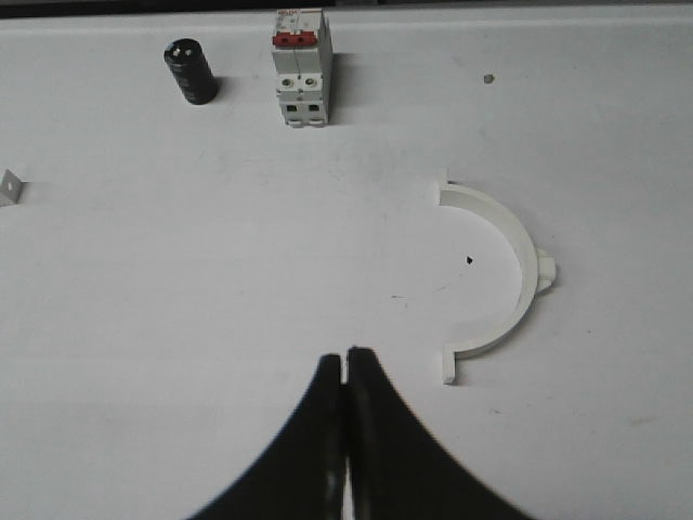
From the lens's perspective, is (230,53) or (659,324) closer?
(659,324)

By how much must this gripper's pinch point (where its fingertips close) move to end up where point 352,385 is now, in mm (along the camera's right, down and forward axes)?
(-1, -7, -20)

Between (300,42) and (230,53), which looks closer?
(300,42)

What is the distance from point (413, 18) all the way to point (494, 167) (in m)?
0.173

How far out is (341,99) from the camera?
451mm

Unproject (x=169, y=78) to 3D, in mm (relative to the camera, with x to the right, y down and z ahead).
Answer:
(-155, -151, 479)

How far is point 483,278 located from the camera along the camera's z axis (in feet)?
1.205

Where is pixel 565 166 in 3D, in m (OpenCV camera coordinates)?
(0.167, -0.061, 0.402)

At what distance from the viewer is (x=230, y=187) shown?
0.421m

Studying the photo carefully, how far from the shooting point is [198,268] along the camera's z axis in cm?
39.1

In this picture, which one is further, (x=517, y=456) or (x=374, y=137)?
(x=374, y=137)

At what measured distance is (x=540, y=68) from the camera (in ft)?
1.464

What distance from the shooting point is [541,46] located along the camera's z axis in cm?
45.7

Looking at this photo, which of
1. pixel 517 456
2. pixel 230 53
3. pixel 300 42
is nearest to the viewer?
pixel 517 456

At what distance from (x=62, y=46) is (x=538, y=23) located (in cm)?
44.0

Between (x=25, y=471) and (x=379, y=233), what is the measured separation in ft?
0.908

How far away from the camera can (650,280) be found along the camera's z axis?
0.357m

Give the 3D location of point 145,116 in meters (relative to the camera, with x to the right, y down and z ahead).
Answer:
(-0.170, -0.113, 0.462)

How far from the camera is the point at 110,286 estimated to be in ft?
1.281

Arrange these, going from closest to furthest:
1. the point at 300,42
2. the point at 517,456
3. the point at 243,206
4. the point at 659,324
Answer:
1. the point at 517,456
2. the point at 659,324
3. the point at 300,42
4. the point at 243,206

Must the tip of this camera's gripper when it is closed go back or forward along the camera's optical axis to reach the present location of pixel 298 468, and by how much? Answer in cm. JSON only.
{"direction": "back", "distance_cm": 4.5}

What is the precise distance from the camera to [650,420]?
31.7 cm

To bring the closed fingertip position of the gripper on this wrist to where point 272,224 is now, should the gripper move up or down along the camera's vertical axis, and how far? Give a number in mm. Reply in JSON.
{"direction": "up", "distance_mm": 49}

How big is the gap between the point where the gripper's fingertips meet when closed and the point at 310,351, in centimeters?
24.2

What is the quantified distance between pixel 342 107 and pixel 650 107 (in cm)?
24.1

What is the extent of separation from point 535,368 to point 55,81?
47.1 cm

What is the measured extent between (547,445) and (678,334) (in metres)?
0.113
